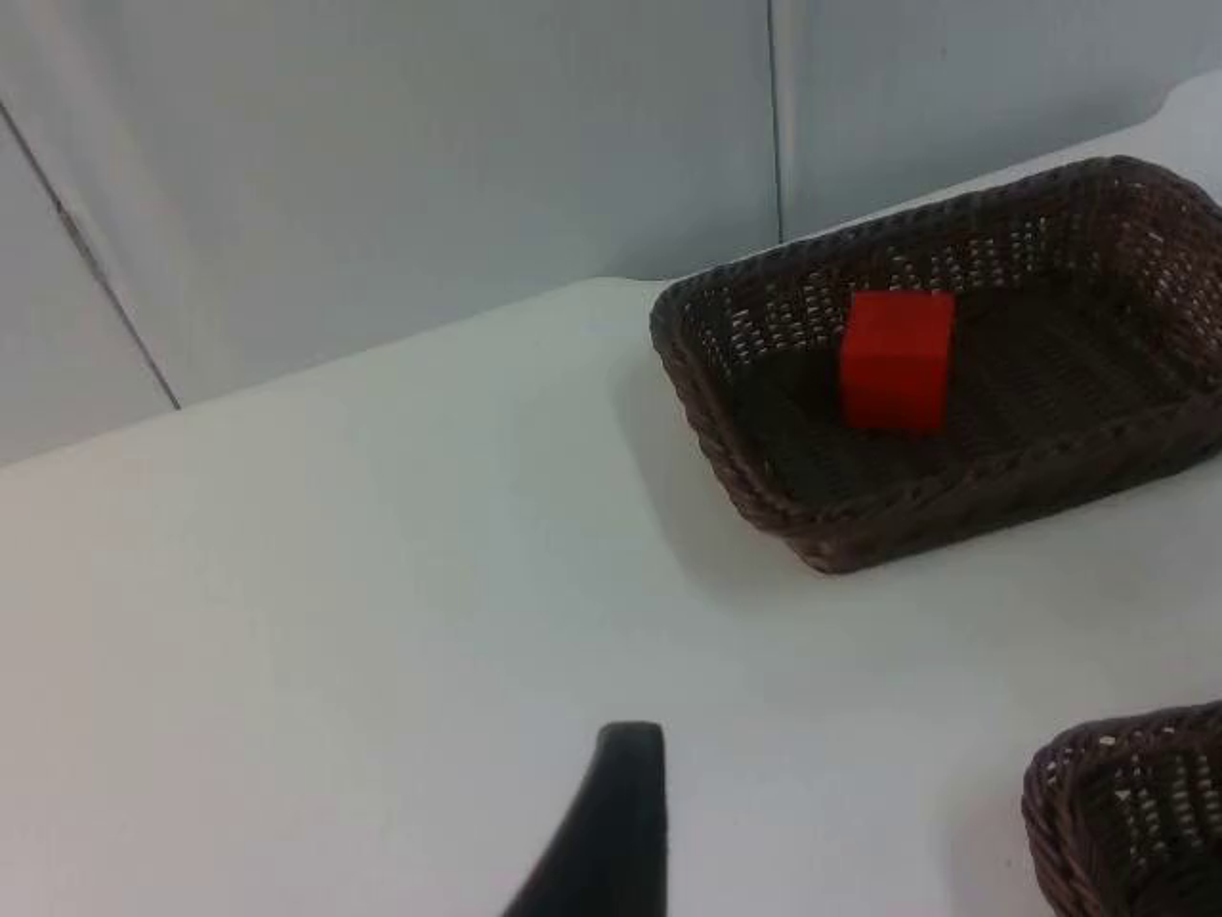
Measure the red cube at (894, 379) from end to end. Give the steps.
Real span ≈ 6.7 cm
Endpoints: (892, 428), (899, 292)
Span in the image = sqrt((899 - 892)^2 + (428 - 292)^2) = 136 px
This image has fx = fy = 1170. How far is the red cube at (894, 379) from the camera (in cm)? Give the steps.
Distance from the camera = focal length * real span / span in the image = 1170 * 6.7 / 136 = 57.6 cm
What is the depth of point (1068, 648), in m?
0.514
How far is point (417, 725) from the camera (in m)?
0.535
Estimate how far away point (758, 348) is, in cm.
63.3
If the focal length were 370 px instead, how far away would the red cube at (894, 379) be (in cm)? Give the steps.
Distance from the camera = focal length * real span / span in the image = 370 * 6.7 / 136 = 18.2 cm
